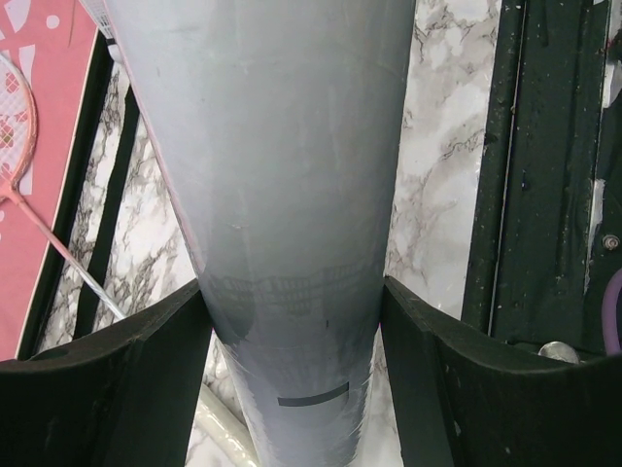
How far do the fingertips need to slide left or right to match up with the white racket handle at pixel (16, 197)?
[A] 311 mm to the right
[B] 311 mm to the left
B
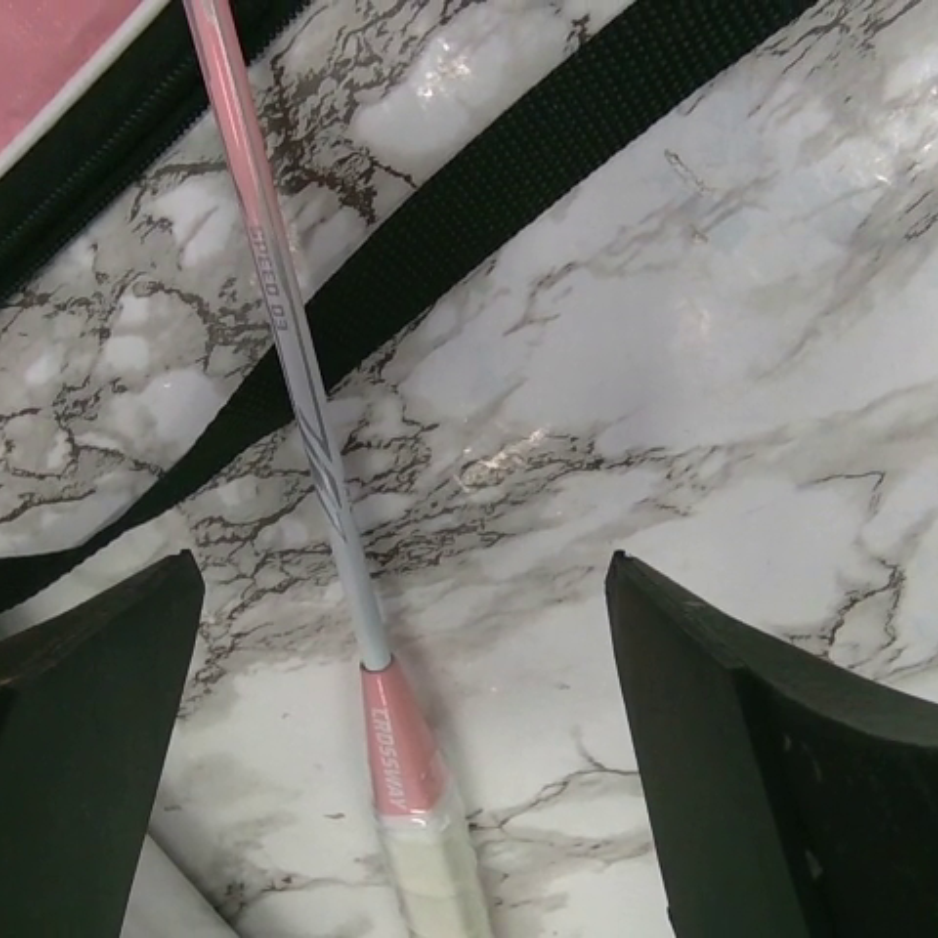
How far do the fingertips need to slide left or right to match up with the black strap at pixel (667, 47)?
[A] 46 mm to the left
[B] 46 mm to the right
B
